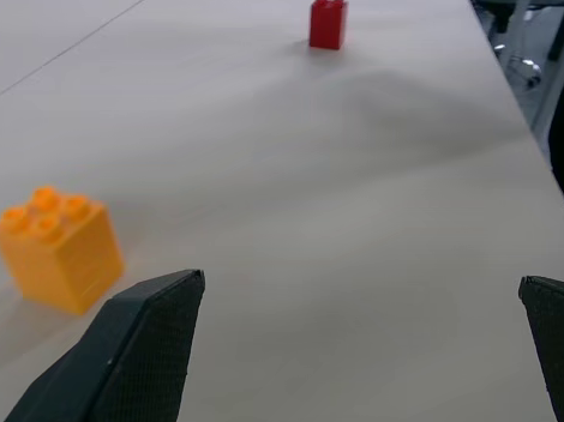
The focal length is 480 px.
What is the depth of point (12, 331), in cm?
18.7
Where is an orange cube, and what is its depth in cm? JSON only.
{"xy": [55, 248], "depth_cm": 17.2}
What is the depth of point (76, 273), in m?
0.186
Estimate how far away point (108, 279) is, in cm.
20.5
